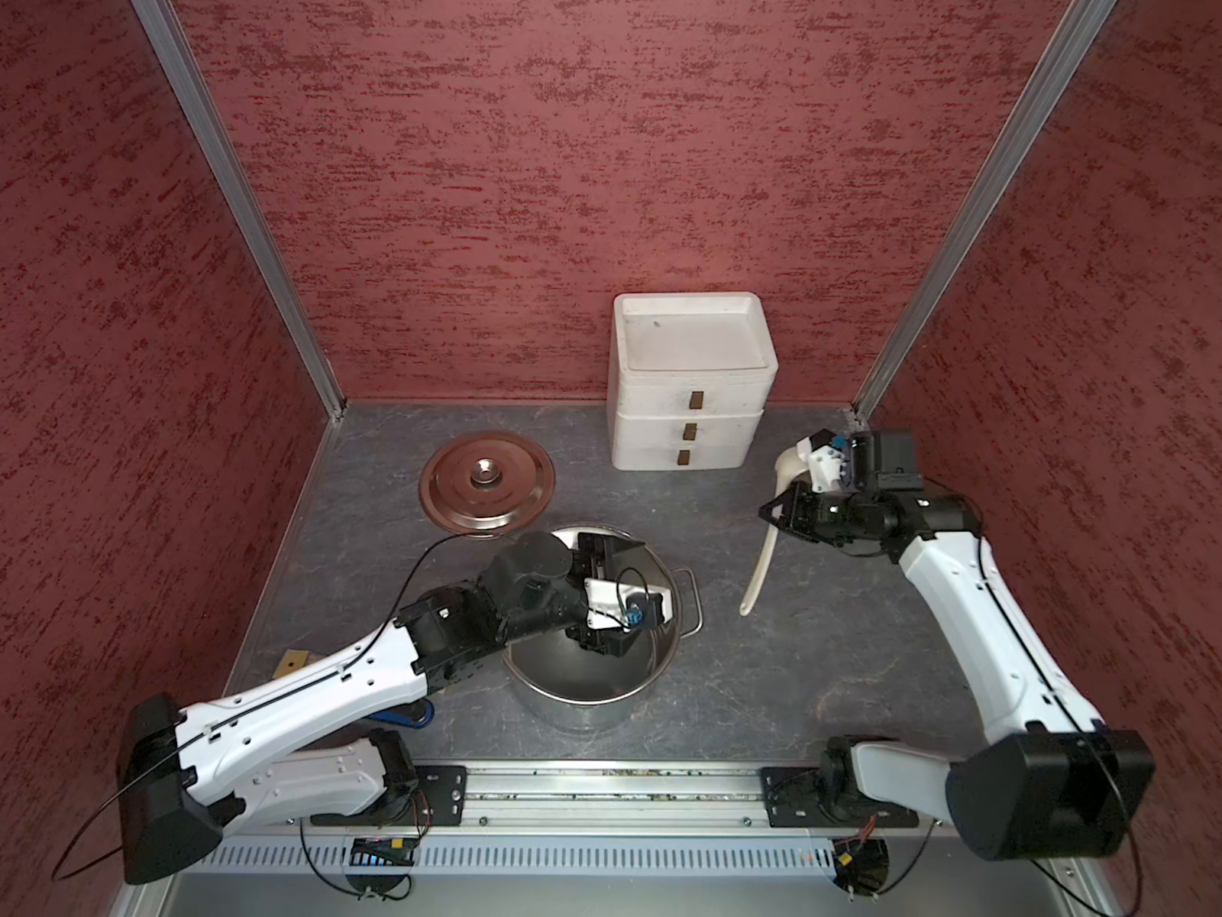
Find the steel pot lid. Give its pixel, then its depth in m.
(480, 484), 1.080 m
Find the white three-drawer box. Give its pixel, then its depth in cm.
(690, 376), 93.3 cm
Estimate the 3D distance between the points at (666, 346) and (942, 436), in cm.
54.5
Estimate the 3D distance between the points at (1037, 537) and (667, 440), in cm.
57.6
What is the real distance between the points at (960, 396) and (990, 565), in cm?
59.3
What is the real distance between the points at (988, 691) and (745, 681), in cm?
44.9
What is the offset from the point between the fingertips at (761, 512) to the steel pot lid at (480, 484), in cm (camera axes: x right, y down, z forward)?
-45.6, -2.5, 28.0
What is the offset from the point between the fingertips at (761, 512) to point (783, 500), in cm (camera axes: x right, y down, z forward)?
1.5, -2.1, -4.3
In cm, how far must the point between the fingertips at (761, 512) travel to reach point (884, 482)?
21.5
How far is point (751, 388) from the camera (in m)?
0.958
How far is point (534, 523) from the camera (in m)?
1.049
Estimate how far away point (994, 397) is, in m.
0.894
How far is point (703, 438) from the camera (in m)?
1.035
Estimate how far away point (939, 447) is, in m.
1.025
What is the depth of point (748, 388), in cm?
95.7
